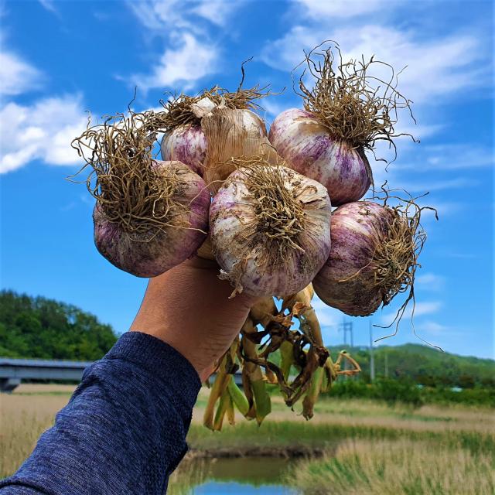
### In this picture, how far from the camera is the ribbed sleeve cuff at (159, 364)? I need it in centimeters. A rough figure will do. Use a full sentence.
In camera coordinates, the ribbed sleeve cuff at (159, 364) has a depth of 67 centimeters.

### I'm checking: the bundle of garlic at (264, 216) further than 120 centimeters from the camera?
No.

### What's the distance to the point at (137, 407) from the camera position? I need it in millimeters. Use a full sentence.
From the lens, the point at (137, 407) is about 636 millimeters away.

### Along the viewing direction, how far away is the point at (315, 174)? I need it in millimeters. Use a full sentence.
From where the picture was taken, the point at (315, 174) is about 663 millimeters away.

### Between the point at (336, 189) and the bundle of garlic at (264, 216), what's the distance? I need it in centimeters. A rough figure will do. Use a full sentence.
The straight-line distance between the point at (336, 189) and the bundle of garlic at (264, 216) is 9 centimeters.

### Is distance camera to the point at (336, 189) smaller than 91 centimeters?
Yes.

